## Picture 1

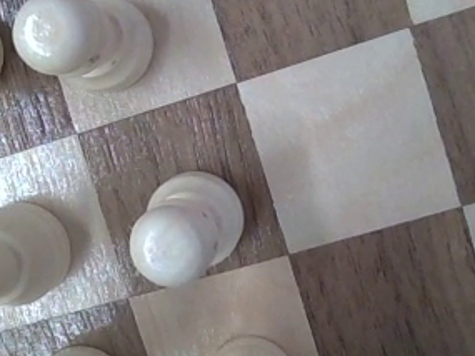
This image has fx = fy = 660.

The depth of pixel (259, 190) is 11.2 cm.
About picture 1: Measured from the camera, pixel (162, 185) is 11.0 cm away.
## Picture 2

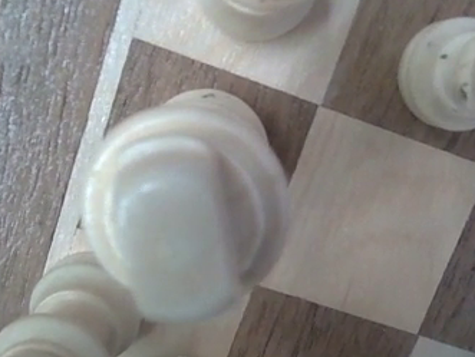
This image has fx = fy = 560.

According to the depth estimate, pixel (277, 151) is 8.8 cm from the camera.
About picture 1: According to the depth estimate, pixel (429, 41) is 10.5 cm from the camera.
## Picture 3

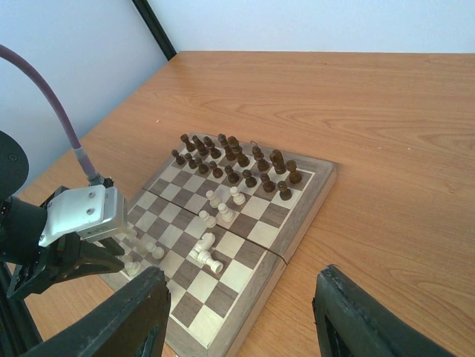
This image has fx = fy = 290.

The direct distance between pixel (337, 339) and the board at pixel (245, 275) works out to 25.9 cm.
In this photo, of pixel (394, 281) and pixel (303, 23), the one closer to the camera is pixel (394, 281).
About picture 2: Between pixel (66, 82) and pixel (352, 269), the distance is 5.3 cm.
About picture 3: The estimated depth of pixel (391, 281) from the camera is 29.3 cm.
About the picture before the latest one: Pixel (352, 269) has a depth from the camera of 9.1 cm.
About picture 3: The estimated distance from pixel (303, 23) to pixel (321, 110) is 21.9 cm.
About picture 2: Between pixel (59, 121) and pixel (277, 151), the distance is 3.3 cm.
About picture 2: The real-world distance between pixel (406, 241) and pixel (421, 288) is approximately 0.9 cm.
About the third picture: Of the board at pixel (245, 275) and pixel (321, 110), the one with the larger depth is pixel (321, 110).
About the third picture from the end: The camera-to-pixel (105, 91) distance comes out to 11.2 cm.
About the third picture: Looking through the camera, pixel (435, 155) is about 36.1 cm away.
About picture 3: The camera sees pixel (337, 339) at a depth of 7.9 cm.
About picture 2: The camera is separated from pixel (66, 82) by 8.6 cm.
